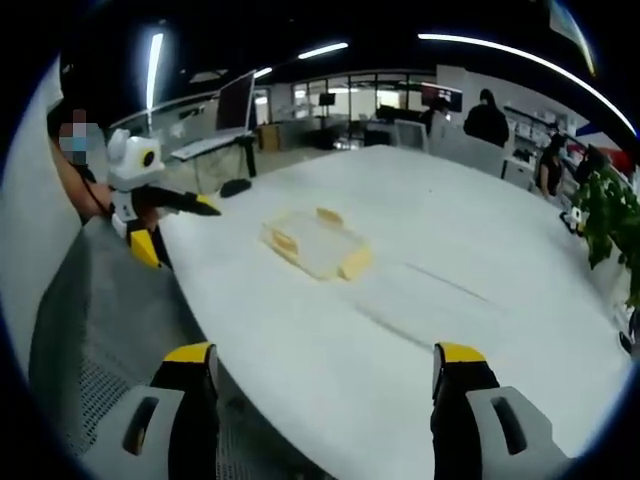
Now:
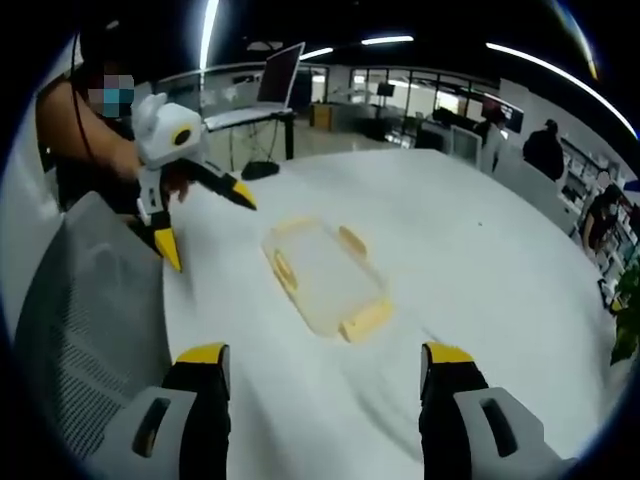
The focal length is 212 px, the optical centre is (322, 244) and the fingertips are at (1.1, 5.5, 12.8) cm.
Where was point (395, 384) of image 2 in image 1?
[392, 298]
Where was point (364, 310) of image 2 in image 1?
[350, 257]
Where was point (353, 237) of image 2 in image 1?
[329, 212]
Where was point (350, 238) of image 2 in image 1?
[326, 214]
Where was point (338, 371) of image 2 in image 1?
[342, 299]
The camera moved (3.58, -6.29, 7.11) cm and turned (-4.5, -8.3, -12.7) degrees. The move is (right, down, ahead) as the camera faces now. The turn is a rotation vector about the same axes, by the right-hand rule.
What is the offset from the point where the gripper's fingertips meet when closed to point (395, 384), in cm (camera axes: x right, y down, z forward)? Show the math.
In image 1: (392, 298)
Lens distortion: too large to triangulate
Estimated depth ≈ 15.9 cm
Right of the camera ≈ 6.8 cm
Down from the camera ≈ 13.1 cm
Offset = (right, down, depth) - fingertips = (6.8, 13.1, 15.9) - (1.1, 5.5, 12.8) = (5.7, 7.6, 3.1) cm
Would the fingertips close on that exact spot? no
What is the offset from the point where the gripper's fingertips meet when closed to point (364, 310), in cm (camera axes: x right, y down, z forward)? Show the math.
In image 1: (350, 257)
Lens distortion: small
With the camera's turn undone = (350, 257) rotated by (4.5, 8.3, 12.7) degrees = (380, 250)
Disparity in y = 250 - 310 = -60 px
Pixels from centre = 250 - 244 = 6 px
Depth = (focal length × move down - pixels from centre × move ahead) / disparity = (212 × (-6.29) - 6 × 7.11) / (-60) = (-1333.48 - 42.66) / (-60) = -1376.14 / (-60) = 22.9 cm
Right of the camera ≈ 4.7 cm
Down from the camera ≈ 7.4 cm
Offset = (right, down, depth) - fingertips = (4.7, 7.4, 22.9) - (1.1, 5.5, 12.8) = (3.6, 1.9, 10.1) cm
Would the fingertips close on that exact spot? no
